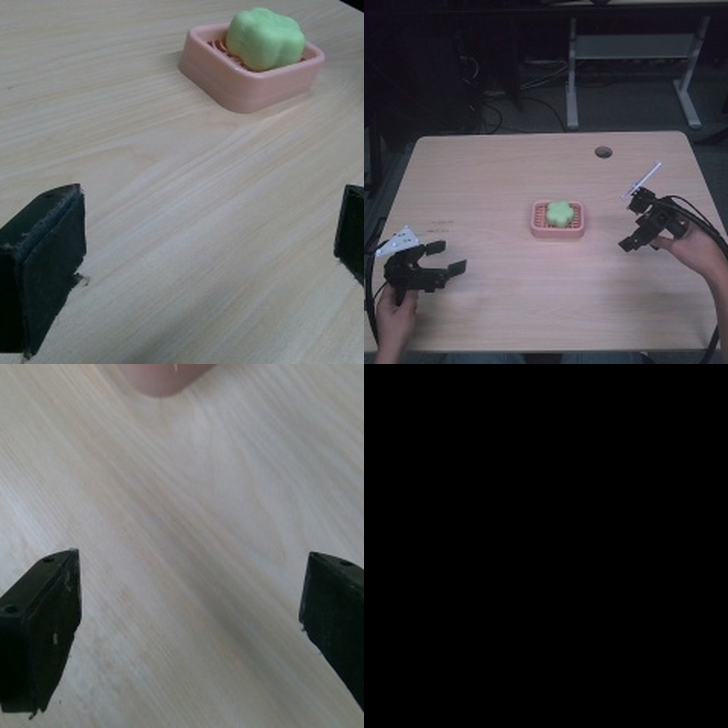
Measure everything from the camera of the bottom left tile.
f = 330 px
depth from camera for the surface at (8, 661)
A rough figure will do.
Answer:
Around 0.06m
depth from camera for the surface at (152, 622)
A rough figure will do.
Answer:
Around 0.18m
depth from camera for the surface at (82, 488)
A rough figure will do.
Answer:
Around 0.18m
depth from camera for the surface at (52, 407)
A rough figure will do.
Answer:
Around 0.18m
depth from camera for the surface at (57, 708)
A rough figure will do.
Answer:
Around 0.17m
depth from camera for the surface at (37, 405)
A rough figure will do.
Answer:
Around 0.19m
